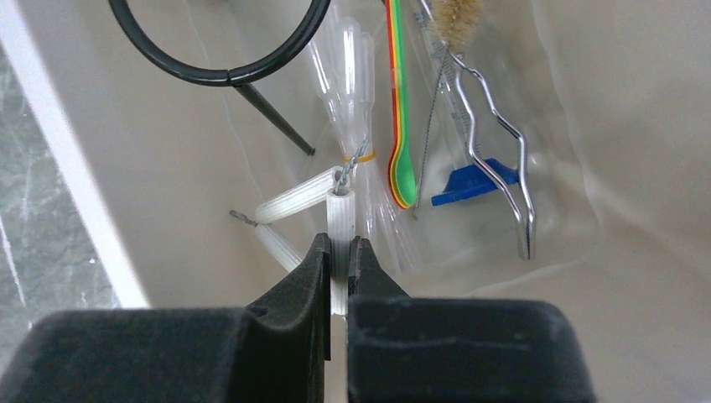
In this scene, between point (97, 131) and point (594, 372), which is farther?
point (594, 372)

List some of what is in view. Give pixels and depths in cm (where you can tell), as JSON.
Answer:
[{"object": "black wire ring stand", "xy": [220, 59]}, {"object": "white triangle", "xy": [339, 211], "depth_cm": 13.3}]

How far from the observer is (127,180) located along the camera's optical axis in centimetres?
12.7

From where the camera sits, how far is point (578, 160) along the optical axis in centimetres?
23.4

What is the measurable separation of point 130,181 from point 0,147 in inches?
9.61

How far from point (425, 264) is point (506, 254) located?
5.5cm

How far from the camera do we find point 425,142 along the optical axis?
23.7cm

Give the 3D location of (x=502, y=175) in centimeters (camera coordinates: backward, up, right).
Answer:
(-20.3, 1.3, 7.8)

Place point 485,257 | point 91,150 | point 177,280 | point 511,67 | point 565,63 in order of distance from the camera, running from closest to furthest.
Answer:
point 91,150, point 177,280, point 565,63, point 511,67, point 485,257

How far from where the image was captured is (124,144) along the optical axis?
0.130 m

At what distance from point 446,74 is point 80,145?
0.622 feet

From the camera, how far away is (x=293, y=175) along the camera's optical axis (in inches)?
10.07

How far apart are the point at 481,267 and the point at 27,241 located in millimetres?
348

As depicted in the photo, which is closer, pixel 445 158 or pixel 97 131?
pixel 97 131

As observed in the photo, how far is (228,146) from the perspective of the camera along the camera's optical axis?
0.675ft

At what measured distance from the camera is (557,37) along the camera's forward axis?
204 millimetres

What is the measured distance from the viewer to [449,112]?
0.233 metres

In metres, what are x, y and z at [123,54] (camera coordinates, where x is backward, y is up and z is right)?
(-0.142, 0.057, -0.094)
